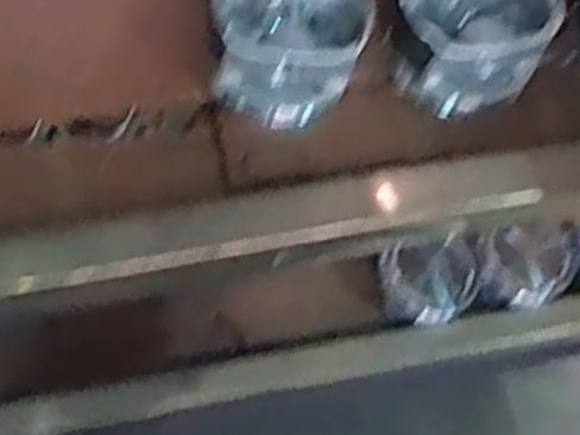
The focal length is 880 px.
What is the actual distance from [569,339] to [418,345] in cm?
13.3

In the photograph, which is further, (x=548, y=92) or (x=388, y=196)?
(x=548, y=92)

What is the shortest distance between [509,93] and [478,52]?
0.040m

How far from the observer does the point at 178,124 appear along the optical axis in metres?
0.437

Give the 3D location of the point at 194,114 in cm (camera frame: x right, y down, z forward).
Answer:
(-4.9, -5.2, 43.9)

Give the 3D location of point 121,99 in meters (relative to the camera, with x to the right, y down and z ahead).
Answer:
(-0.085, -0.059, 0.430)

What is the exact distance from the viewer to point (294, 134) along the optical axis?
1.468 feet

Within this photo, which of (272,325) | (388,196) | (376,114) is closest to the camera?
(388,196)

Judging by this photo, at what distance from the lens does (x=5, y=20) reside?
0.427m

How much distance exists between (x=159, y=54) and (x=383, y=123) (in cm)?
12.0

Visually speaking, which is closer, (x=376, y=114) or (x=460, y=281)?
(x=376, y=114)

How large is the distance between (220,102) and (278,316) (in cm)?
29.3

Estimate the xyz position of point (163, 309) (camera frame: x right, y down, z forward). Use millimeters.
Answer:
(-103, 73, 705)

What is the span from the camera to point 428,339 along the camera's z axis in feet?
2.341

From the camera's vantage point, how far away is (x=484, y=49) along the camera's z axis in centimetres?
43.1

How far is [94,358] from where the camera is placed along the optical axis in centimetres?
70.5

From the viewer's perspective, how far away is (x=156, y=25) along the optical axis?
44.5 centimetres

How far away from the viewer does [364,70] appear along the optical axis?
1.523 ft

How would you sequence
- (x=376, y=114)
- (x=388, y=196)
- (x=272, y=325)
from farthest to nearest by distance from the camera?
(x=272, y=325), (x=376, y=114), (x=388, y=196)

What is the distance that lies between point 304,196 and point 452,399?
2.828 ft

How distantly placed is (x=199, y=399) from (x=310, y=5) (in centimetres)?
33.5

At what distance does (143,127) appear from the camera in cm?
43.0
